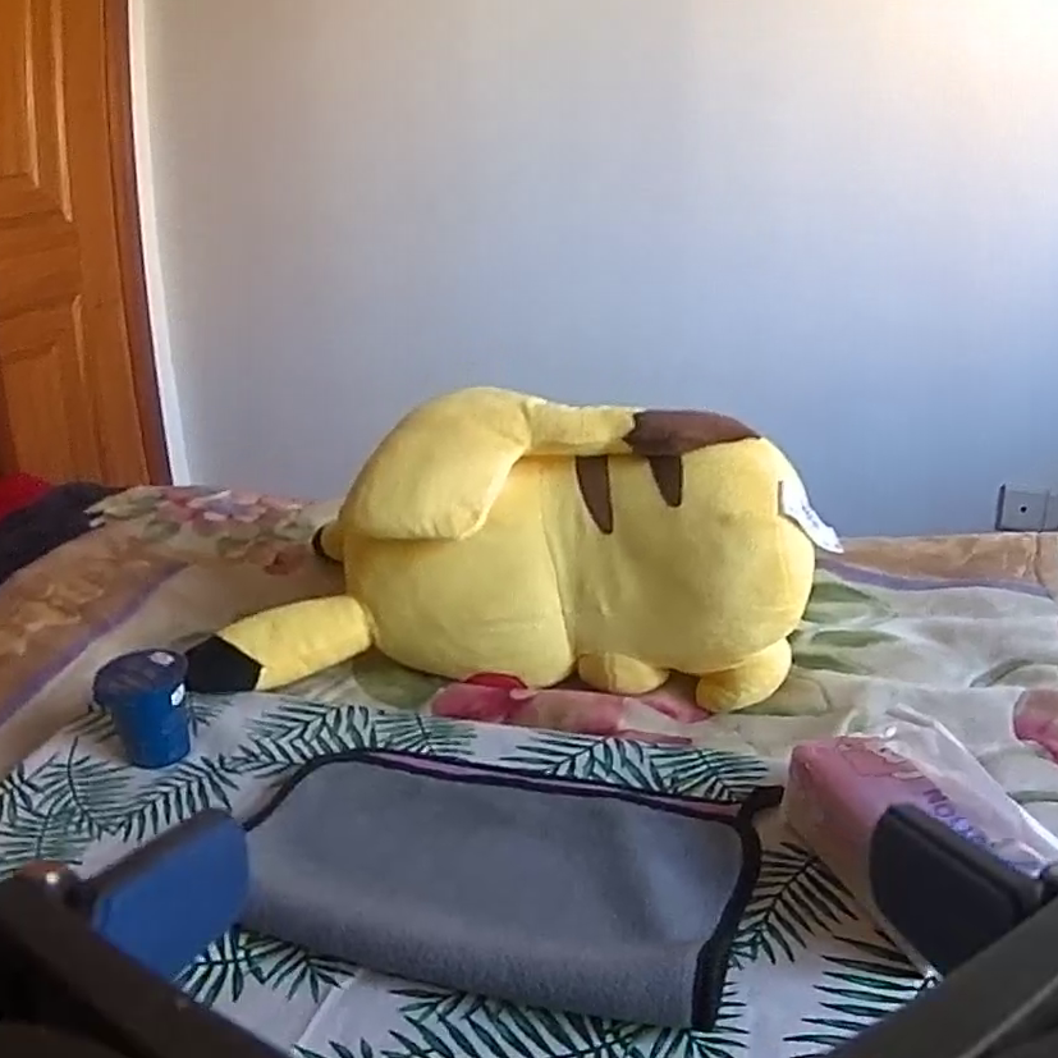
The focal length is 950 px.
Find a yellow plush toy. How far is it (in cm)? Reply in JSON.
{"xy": [520, 535], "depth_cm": 71.6}
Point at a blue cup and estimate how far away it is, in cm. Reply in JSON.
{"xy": [143, 691], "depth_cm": 58.2}
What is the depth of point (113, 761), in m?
0.610
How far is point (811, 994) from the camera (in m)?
0.423
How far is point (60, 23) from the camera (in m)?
1.419
